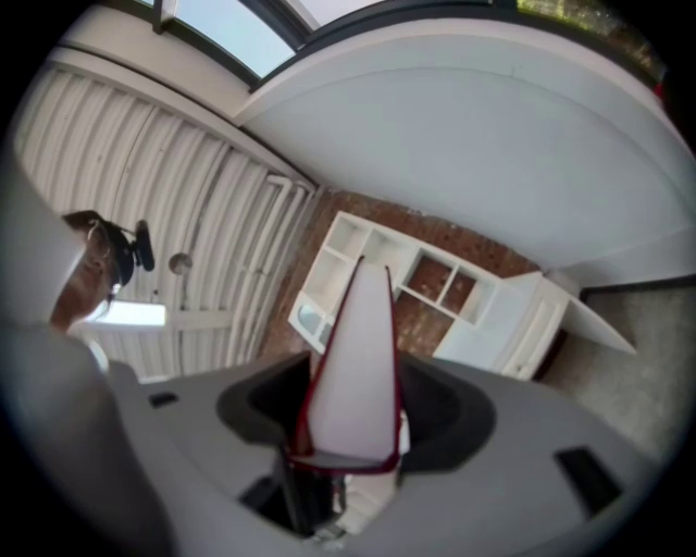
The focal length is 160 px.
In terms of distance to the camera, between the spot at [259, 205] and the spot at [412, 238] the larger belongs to the spot at [259, 205].
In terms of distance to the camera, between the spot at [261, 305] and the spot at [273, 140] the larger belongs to the spot at [261, 305].
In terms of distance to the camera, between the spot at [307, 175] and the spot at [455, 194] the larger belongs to the spot at [307, 175].
